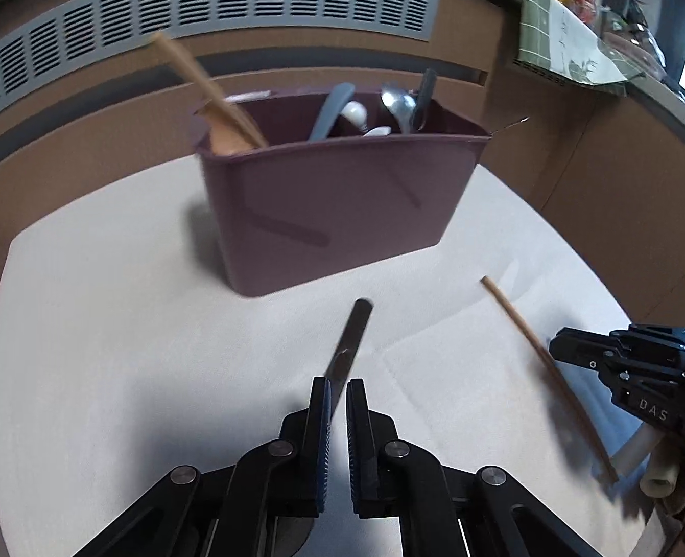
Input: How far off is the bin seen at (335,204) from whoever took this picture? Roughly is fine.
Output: 17 cm.
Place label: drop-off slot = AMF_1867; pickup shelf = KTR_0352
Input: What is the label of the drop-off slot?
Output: The drop-off slot is labelled AMF_1867.
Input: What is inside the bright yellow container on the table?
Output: The container is actually a dark purple-maroon colour, and it holds several utensils, including a shiny metal spoon.
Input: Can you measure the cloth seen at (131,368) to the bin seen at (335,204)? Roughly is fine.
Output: 16 cm.
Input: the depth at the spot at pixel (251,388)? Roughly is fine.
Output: 16 cm.
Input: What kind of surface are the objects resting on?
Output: They are resting on a white, slightly creased surface with rounded edges.
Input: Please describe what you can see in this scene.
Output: A plum-coloured container full of utensils stands on a white surface, with brown panels and a grey slotted vent behind it. A black gripper reaches in from the bottom of the view towards a dark-handled utensil, and a thin wooden stick lies to the right. Another black mechanical part is visible at the right edge.
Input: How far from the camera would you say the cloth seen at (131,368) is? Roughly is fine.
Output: 15 cm.
